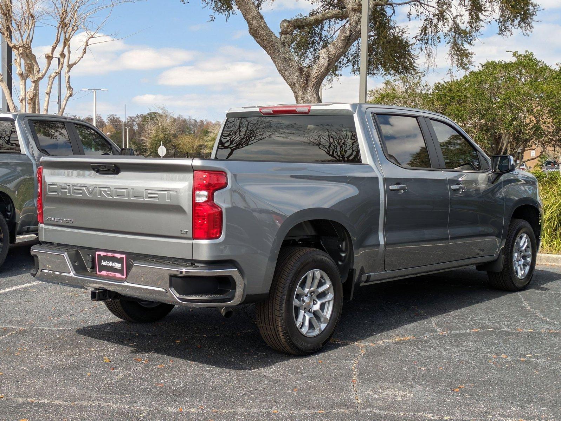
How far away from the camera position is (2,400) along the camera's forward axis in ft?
12.9

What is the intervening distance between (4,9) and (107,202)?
42.2 feet

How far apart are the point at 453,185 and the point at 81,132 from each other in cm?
566

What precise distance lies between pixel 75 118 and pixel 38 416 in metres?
6.51

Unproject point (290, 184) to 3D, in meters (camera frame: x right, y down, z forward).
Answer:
(0.07, -0.19, 4.71)

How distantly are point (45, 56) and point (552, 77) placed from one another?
20832mm

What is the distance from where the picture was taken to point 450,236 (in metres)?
6.23

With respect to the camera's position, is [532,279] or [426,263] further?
[532,279]

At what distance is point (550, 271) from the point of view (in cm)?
920

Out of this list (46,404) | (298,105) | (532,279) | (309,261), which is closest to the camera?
(46,404)

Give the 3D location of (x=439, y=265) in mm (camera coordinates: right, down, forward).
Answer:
(1521, 529, 6226)

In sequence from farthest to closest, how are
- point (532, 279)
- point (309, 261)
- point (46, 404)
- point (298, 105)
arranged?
point (532, 279)
point (298, 105)
point (309, 261)
point (46, 404)

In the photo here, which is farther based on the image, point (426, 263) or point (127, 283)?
point (426, 263)

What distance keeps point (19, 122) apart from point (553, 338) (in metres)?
6.98

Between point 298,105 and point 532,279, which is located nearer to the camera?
point 298,105

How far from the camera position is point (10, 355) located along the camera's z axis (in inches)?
190

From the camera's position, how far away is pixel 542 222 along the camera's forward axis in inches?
307

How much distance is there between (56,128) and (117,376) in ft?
18.5

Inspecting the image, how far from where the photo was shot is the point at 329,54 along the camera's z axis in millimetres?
16142

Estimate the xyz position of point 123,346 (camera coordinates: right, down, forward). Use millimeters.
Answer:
(-1234, 1073, 5109)

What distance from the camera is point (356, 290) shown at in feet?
24.6

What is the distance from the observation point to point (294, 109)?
5.81 m

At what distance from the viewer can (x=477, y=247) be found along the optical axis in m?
6.65
